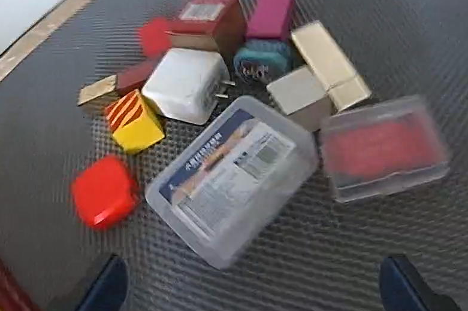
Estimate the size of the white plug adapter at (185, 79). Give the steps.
Actual size ~ 5.6 cm
Opposite edges: (169, 118), (198, 50)
Size in the image = sqrt((198 - 169)**2 + (118 - 50)**2) = 74 px
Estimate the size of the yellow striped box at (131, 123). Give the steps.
Actual size ~ 3.8 cm
Opposite edges: (111, 135), (155, 111)
Size in the image = sqrt((155 - 111)**2 + (135 - 111)**2) = 50 px
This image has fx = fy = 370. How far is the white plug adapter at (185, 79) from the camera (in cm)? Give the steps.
Distance from the camera = focal length * actual size / size in the image = 370 * 5.6 / 74 = 28.0 cm
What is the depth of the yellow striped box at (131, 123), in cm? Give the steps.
Distance from the camera = focal length * actual size / size in the image = 370 * 3.8 / 50 = 28.1 cm
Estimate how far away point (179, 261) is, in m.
0.226
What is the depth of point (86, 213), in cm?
24.6
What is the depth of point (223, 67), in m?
0.275
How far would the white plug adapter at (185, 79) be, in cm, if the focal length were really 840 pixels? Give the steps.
Distance from the camera = focal length * actual size / size in the image = 840 * 5.6 / 74 = 63.6 cm
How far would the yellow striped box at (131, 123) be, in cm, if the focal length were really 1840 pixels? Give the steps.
Distance from the camera = focal length * actual size / size in the image = 1840 * 3.8 / 50 = 139.8 cm
